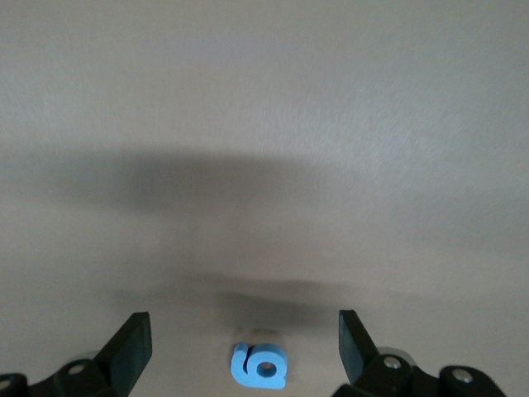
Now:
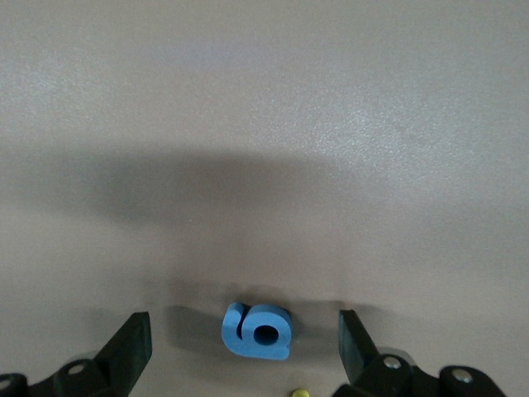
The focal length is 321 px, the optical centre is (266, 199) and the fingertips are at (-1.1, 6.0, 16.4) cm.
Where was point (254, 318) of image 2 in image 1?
[257, 357]
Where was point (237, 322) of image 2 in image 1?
[243, 359]
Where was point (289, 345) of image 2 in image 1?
[285, 376]
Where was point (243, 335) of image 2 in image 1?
[248, 370]
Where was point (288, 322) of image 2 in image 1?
[284, 358]
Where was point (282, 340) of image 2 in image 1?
[279, 372]
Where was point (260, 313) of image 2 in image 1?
[261, 352]
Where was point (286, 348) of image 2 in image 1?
[283, 379]
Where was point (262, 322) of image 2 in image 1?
[263, 360]
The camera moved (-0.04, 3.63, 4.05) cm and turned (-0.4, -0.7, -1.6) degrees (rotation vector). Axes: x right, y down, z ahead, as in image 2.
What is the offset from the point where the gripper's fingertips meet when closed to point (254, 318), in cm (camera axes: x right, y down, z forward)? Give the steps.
In image 1: (257, 357)
Lens distortion: small
With the camera's turn undone = (257, 357) rotated by (0.4, 0.7, 1.6) degrees = (257, 354)
Disparity in y = 354 - 318 = 36 px
Pixels from centre = 354 - 199 = 155 px
Depth = (focal length * move down - pixels from centre * move ahead) / disparity = (321 * 3.63 - 155 * 4.05) / 36 = (1165.23 - 627.75) / 36 = 537.48 / 36 = 14.9 cm
Right of the camera = (x - centre x) * depth / focal length = (254 - 266) * 14.9 / 321 = -0.6 cm
Down from the camera = (y - centre y) * depth / focal length = (318 - 199) * 14.9 / 321 = 5.5 cm
From the fingertips = (right, down, depth) - fingertips = (-0.6, 5.5, 14.9) - (-1.1, 6.0, 16.4) = (0.5, -0.5, -1.5) cm
Between the fingers? yes
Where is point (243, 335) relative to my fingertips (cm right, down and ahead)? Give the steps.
In image 1: (248, 370)
Lens distortion: small
With the camera's turn undone = (248, 370) rotated by (0.4, 0.7, 1.6) degrees = (247, 367)
Disparity in y = 367 - 335 = 32 px
Pixels from centre = 367 - 199 = 168 px
Depth = (focal length * move down - pixels from centre * move ahead) / disparity = (321 * 3.63 - 168 * 4.05) / 32 = (1165.23 - 680.4) / 32 = 484.83 / 32 = 15.2 cm
Right of the camera = (x - centre x) * depth / focal length = (243 - 266) * 15.2 / 321 = -1.1 cm
Down from the camera = (y - centre y) * depth / focal length = (335 - 199) * 15.2 / 321 = 6.4 cm
From the fingertips = (right, down, depth) - fingertips = (-1.1, 6.4, 15.2) - (-1.1, 6.0, 16.4) = (0.0, 0.4, -1.2) cm
Between the fingers? yes
